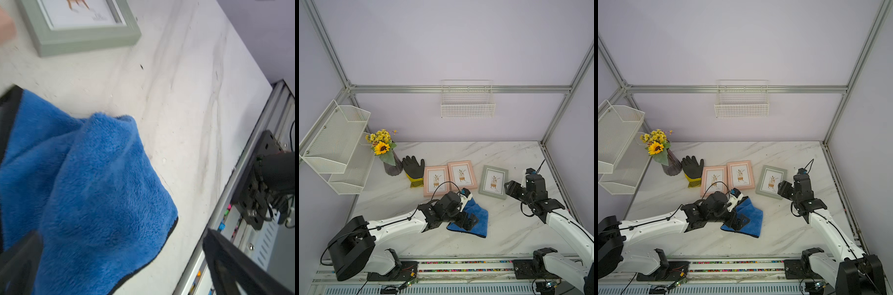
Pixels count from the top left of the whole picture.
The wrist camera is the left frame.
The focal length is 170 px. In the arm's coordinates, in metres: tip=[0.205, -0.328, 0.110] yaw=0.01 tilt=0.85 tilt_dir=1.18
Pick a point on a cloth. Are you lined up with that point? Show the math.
Cloth: pixel (92, 178)
Spot straight below the gripper: (106, 228)
Gap right in the image ≈ -0.014 m
Gap up in the image ≈ 0.035 m
Image right, in the arm's axes = (cos(yaw), sin(yaw)) = (cos(0.01), sin(0.01)) = (1.000, 0.010)
Image up, in the arm's axes = (-sin(yaw), cos(yaw)) = (-0.010, 1.000)
Move = gap right · image right + gap up · image up = -0.014 · (1.000, 0.010) + 0.035 · (-0.010, 1.000) = (-0.014, 0.035) m
Target = tip + move = (0.205, -0.328) + (-0.014, 0.035) = (0.191, -0.293) m
Length of the move = √((-0.014)² + 0.035²) = 0.038 m
Lined up (within 0.02 m)? 0.038 ≥ 0.02, so no
